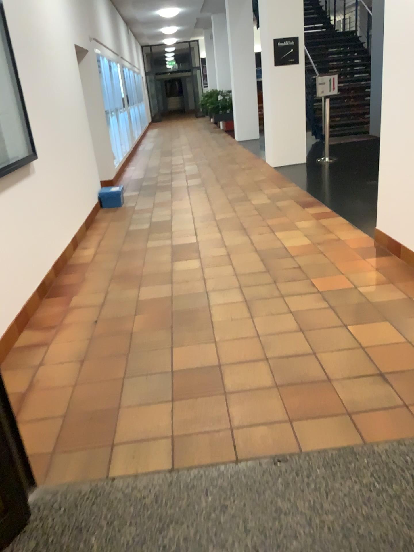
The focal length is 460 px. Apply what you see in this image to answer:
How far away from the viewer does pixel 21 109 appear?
3348mm

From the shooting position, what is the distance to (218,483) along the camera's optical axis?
1674mm

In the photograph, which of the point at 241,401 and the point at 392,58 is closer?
the point at 241,401

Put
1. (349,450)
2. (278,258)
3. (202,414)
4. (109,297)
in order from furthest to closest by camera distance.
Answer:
(278,258) → (109,297) → (202,414) → (349,450)

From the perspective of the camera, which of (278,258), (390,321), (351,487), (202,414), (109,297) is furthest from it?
(278,258)

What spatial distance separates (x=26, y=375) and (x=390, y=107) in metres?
3.07

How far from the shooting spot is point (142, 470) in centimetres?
182

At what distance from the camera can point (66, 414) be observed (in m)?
2.16

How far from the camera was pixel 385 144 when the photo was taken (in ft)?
11.6

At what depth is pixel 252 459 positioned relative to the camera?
1.78 metres

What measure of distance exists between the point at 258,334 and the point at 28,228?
187 centimetres

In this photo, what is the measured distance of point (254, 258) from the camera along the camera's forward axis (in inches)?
151

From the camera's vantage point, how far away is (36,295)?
137 inches

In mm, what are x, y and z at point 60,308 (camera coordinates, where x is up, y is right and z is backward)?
(-276, -1046, -3299)

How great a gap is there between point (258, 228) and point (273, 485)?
3180 millimetres

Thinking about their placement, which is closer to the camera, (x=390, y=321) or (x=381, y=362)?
(x=381, y=362)

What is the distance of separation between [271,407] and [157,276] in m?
1.87

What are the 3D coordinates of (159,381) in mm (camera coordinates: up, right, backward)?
(-566, -235, -2326)

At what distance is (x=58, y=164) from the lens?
172 inches

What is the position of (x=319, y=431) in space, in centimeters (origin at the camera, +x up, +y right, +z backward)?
(-66, 46, -188)

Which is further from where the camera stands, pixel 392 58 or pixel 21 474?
pixel 392 58

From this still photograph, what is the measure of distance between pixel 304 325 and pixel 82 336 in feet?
4.50

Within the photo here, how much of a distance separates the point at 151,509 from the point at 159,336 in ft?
4.09
